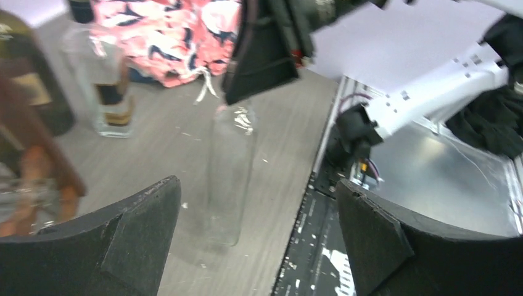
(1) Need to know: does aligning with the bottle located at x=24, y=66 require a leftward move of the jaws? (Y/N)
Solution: Y
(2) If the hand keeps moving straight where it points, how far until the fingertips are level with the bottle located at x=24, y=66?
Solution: Still 23.3 cm.
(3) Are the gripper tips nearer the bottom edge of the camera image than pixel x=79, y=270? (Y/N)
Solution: N.
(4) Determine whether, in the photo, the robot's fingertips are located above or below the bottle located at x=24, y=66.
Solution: In the photo, the robot's fingertips are below the bottle located at x=24, y=66.
